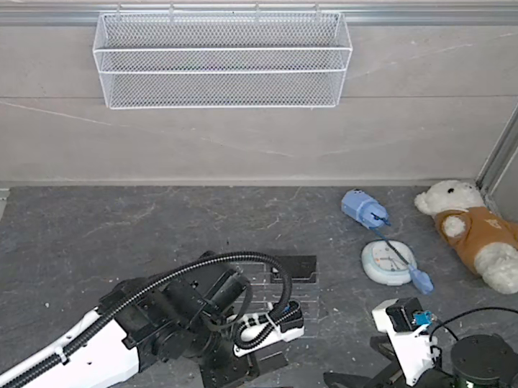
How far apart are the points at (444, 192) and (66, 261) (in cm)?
81.7
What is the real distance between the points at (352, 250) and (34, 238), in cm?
68.5
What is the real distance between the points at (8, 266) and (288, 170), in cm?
66.1
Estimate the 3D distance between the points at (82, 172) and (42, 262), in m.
0.267
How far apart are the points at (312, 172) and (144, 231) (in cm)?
42.5
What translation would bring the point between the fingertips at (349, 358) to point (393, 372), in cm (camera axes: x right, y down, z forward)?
2.6, -0.6, -9.1
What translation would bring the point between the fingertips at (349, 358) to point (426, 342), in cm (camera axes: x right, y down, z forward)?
5.7, -4.4, -10.8
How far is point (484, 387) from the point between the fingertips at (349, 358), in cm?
21.2
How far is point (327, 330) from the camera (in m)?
0.991
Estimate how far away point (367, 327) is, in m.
1.001
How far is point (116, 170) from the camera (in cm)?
125.8
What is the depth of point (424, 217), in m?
1.138
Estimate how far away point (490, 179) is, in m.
1.244
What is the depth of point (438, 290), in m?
1.037
